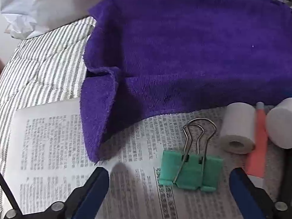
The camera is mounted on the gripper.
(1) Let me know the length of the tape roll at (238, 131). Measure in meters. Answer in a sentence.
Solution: The estimate for the length of the tape roll at (238, 131) is 0.040 meters.
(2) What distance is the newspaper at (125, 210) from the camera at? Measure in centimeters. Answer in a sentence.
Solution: The newspaper at (125, 210) has a depth from the camera of 11.2 centimeters.
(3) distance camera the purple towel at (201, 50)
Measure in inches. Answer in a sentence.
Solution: The purple towel at (201, 50) sits 7.7 inches from the camera.
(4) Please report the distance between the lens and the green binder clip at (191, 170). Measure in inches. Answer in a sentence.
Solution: The estimated depth of the green binder clip at (191, 170) from the camera is 4.6 inches.
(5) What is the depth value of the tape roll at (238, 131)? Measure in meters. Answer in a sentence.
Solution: From the lens, the tape roll at (238, 131) is about 0.118 meters away.
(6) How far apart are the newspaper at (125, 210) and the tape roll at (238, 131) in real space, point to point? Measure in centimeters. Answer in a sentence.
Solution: The vector from the newspaper at (125, 210) to the tape roll at (238, 131) has a length of 9.7 centimeters.
